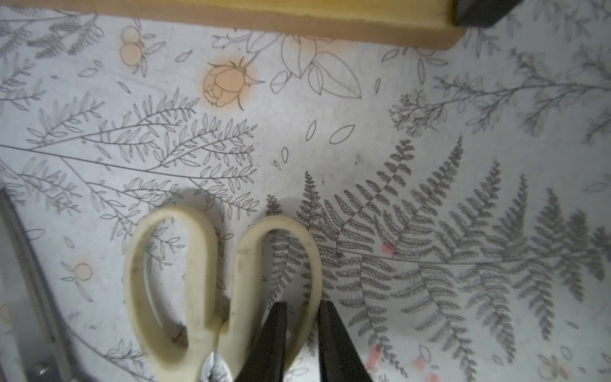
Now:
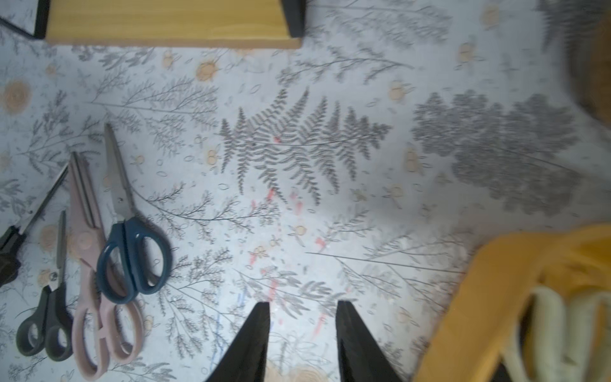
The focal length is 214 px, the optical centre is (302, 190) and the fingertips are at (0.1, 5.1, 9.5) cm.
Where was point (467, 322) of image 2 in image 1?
out of view
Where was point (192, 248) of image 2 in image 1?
out of view
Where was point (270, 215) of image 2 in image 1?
out of view
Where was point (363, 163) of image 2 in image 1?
[569, 307]
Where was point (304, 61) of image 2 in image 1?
[456, 79]
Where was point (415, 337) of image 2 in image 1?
out of view
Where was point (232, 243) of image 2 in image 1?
out of view
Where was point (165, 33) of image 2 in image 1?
out of view
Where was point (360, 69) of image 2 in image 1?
[578, 109]
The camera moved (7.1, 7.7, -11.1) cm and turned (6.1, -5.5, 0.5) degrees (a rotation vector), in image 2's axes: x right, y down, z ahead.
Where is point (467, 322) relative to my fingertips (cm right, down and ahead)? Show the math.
Match in image 1: out of view, so can't triangulate
Depth ~ 13.5 cm
Right of the camera ~ 10.4 cm
Down from the camera ~ 7.8 cm
From the fingertips = (right, down, depth) - fingertips = (10.4, 7.8, 13.5) - (0.1, 5.1, 9.5) = (10.3, 2.7, 4.0) cm
Would closing now pinch that exact spot? no
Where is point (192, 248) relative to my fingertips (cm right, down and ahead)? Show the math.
Match in image 1: out of view, so can't triangulate
Depth ~ 20.4 cm
Right of the camera ~ -10.4 cm
Down from the camera ~ 5.1 cm
From the fingertips = (right, down, depth) - fingertips = (-10.4, 5.1, 20.4) - (0.1, 5.1, 9.5) = (-10.5, 0.0, 10.9) cm
Would closing now pinch that exact spot? no
